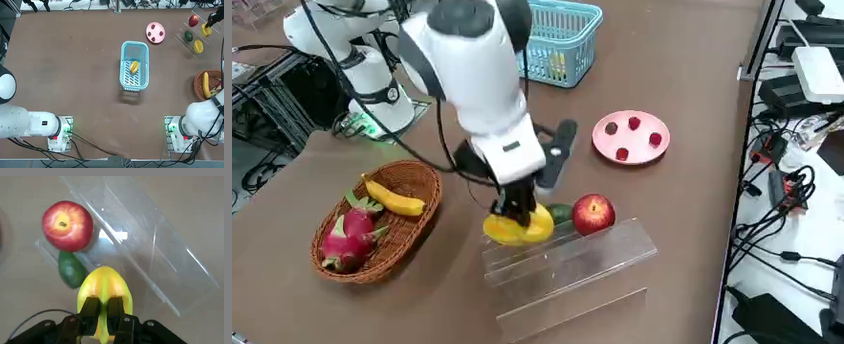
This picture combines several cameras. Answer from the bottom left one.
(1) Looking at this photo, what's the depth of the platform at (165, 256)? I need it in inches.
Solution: about 14 in
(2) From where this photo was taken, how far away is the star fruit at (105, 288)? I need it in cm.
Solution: about 15 cm
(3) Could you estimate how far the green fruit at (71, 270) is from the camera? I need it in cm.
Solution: about 28 cm
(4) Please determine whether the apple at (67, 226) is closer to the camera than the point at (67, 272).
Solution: yes
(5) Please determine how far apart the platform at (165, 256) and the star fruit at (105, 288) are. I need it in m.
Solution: about 0.25 m
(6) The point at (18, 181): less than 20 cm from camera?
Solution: no
